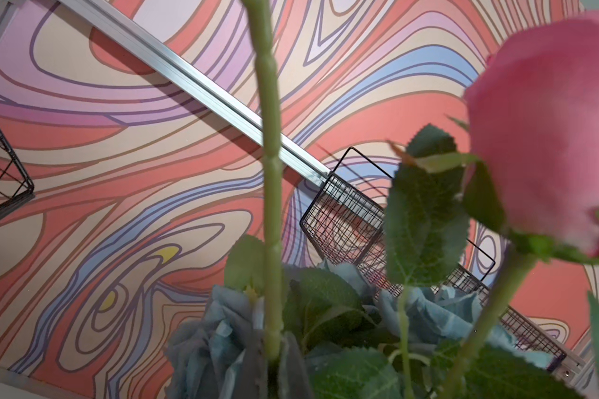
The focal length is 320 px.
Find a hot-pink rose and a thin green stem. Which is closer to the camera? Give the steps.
Hot-pink rose: at (594, 90), depth ≈ 6.5 cm
Thin green stem: at (509, 285), depth ≈ 9.1 cm
Comparison: 6.5 < 9.1
Closer to the camera: hot-pink rose
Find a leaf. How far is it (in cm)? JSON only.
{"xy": [355, 385], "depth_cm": 10.9}
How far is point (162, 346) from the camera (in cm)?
50.0
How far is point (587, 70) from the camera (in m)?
0.066
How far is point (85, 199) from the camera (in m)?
0.428
